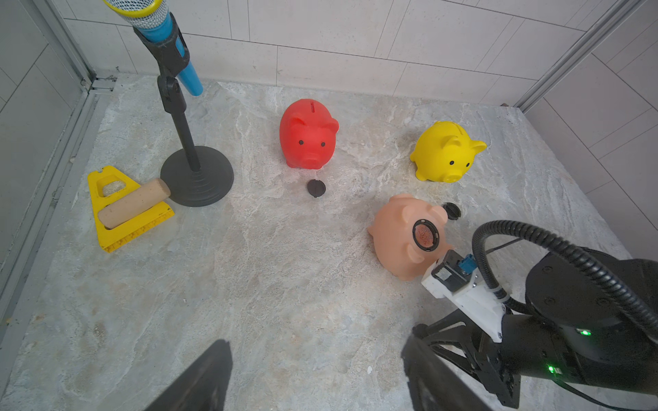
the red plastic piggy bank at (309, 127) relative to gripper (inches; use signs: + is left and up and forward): [0.6, 1.6, 13.0]
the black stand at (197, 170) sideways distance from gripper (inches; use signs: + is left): 7.7
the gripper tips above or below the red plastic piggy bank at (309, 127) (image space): below
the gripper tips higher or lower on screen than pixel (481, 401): higher
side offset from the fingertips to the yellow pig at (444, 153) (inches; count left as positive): -9.3
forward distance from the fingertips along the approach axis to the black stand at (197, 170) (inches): 11.8
